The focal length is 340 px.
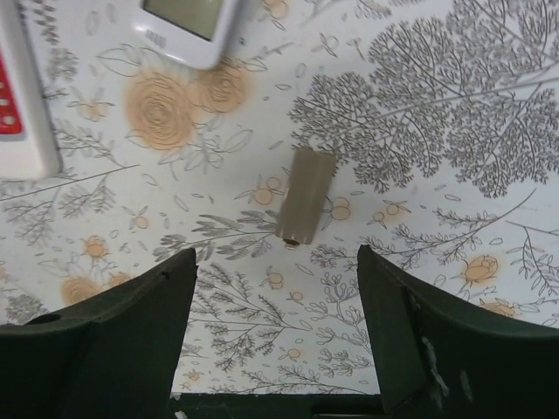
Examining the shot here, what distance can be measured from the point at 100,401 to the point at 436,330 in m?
0.075

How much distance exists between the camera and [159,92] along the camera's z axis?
0.638ft

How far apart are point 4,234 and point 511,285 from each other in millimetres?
358

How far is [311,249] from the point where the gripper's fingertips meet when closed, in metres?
0.075

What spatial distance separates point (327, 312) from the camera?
240 millimetres

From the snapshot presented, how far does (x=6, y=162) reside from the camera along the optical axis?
0.696 ft

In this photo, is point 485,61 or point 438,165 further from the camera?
point 438,165

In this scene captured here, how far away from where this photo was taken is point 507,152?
0.581 feet

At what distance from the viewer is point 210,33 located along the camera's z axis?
0.159m

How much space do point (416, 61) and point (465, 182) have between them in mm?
70

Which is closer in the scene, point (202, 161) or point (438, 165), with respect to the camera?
point (438, 165)

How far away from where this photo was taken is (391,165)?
190 millimetres

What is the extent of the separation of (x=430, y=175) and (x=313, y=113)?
7.3cm

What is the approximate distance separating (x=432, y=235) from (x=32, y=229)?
0.279 m

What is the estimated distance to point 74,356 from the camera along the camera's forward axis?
0.062 metres

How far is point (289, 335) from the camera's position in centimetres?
25.5

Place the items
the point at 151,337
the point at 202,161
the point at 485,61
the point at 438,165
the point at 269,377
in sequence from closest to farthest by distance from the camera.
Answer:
the point at 151,337, the point at 485,61, the point at 438,165, the point at 202,161, the point at 269,377

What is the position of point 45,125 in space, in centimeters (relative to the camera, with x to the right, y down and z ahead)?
(-14.3, -5.4, 20.8)

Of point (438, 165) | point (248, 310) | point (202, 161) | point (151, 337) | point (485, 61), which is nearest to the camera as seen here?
point (151, 337)

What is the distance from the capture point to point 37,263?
267mm

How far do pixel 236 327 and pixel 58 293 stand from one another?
15.0 cm

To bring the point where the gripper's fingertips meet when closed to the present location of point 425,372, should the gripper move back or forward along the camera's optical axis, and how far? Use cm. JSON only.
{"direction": "back", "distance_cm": 6.7}

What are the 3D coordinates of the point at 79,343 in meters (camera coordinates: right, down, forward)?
(-0.037, 0.024, 0.064)

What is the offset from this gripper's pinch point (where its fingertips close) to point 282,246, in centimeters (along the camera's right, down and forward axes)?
(0.3, 0.2, 7.4)

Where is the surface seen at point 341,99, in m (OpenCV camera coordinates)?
(0.033, -0.060, 0.180)

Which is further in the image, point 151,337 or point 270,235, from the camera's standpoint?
point 270,235

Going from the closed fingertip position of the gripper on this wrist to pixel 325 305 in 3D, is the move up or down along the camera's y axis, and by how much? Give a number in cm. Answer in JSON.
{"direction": "down", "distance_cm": 4.4}
